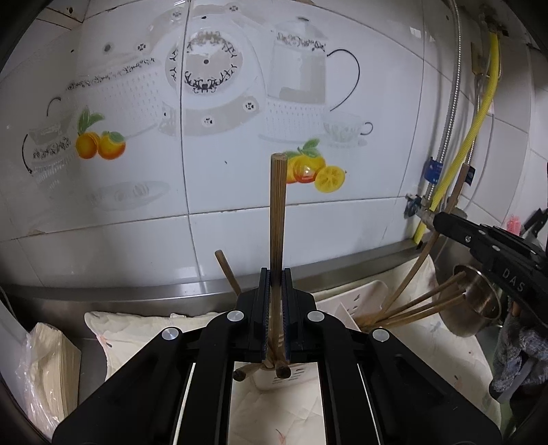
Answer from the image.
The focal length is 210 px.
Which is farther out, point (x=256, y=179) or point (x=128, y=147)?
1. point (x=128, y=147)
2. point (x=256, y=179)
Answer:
2
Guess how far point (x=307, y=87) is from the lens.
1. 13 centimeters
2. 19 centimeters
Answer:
2
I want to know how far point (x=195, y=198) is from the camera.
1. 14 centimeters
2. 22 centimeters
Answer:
2
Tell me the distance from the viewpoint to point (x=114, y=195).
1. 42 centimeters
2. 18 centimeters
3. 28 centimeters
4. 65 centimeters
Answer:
2
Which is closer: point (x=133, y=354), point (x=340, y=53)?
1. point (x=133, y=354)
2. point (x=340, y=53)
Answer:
2
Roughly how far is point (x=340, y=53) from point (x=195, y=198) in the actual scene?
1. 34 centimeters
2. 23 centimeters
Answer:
2
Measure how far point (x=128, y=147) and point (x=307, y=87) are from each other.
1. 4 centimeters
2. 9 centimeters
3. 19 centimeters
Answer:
3
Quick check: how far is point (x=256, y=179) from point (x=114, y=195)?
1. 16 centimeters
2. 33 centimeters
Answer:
1
